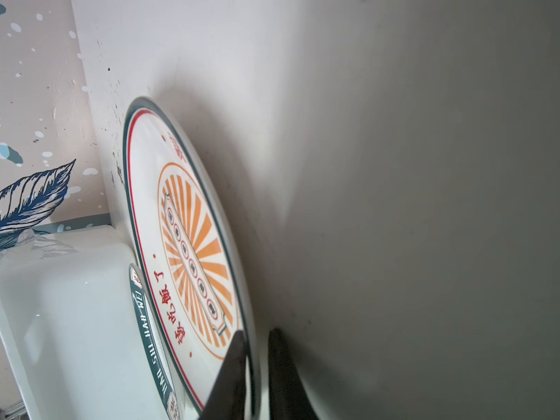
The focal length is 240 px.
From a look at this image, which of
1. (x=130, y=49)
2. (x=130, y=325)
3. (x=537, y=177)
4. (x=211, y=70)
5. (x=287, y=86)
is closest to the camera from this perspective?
(x=537, y=177)

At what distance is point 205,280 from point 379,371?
9.1cm

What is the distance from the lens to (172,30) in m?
0.104

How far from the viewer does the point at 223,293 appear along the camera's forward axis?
0.114 meters

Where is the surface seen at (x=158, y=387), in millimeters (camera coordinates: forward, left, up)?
(314, 168, -229)

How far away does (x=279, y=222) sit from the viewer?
0.262 ft

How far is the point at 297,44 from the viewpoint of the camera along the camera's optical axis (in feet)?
0.194

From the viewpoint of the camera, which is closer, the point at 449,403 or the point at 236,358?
the point at 449,403

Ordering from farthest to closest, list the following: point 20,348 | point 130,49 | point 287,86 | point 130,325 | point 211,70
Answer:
point 130,325
point 20,348
point 130,49
point 211,70
point 287,86

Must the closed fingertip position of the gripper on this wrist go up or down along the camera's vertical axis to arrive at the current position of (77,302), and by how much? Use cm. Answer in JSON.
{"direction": "down", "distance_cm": 5.9}

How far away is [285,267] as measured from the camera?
83 millimetres

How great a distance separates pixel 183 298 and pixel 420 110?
7.02 inches

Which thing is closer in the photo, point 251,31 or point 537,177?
point 537,177

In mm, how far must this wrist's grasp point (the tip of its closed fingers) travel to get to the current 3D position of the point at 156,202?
124

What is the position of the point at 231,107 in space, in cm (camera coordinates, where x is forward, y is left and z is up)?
(8.3, 1.8, 3.5)

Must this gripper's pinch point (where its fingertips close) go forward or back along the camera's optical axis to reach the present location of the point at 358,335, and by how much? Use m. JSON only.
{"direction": "back", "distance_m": 0.028}

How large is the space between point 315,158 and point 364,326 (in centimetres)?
4.3

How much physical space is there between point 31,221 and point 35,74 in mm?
289

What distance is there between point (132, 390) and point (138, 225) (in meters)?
0.288

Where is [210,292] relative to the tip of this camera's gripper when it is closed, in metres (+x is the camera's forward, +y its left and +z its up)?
(0.032, 0.029, 0.007)

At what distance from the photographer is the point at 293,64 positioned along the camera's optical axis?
2.41 inches

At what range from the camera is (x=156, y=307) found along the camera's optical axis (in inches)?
8.07

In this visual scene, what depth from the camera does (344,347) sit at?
0.071 meters

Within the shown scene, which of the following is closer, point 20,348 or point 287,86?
point 287,86

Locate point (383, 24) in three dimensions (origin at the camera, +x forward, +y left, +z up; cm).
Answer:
(4.6, -1.9, 3.2)

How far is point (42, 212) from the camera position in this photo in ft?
1.534

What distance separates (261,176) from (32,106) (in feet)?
1.781
